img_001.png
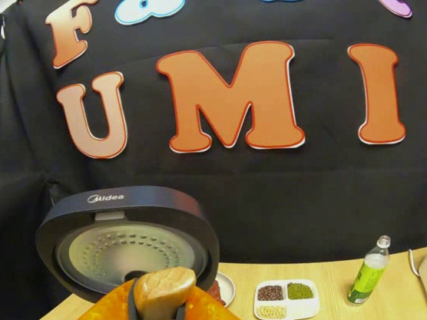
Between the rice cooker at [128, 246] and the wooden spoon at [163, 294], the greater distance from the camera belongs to the rice cooker.
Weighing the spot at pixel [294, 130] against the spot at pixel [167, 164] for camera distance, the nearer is the spot at pixel [294, 130].
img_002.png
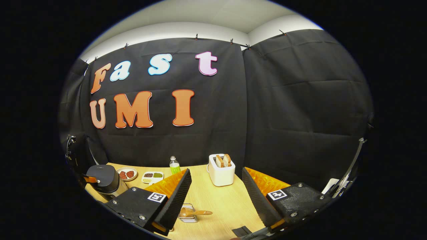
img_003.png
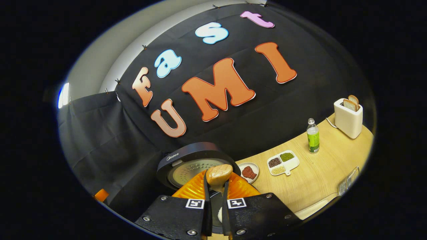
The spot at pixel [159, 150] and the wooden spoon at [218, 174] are 104.0cm apart.
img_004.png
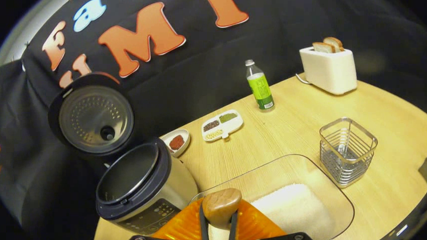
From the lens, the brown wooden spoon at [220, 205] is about 10.2cm away.
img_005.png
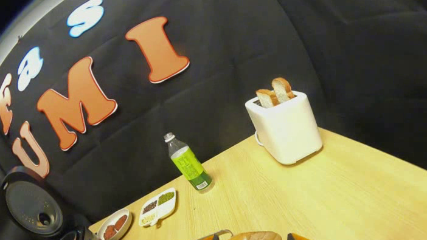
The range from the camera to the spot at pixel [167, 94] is 73.2cm.
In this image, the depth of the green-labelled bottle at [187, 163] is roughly 51.9cm.
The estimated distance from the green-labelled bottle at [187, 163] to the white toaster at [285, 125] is 28.3cm.
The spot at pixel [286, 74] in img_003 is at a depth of 46.0cm.
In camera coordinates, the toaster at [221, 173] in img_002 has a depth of 50.2cm.
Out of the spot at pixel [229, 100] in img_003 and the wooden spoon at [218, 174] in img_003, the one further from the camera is the spot at pixel [229, 100] in img_003.
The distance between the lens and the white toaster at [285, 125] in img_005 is 39.7cm.
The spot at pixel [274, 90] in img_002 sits 70.4cm from the camera.
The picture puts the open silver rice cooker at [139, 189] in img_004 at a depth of 23.9cm.
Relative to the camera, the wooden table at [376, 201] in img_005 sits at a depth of 19.8cm.
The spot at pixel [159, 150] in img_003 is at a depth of 94.4cm.
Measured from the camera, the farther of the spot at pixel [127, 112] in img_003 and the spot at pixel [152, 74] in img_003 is the spot at pixel [127, 112] in img_003.
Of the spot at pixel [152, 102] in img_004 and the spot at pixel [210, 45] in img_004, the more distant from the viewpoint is the spot at pixel [152, 102] in img_004.
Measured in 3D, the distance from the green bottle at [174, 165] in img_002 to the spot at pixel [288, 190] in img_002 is 62.4cm.
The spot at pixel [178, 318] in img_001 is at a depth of 9.1cm.
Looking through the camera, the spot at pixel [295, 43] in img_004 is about 66.2cm away.
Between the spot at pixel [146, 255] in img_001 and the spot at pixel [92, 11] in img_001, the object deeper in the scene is the spot at pixel [92, 11] in img_001.
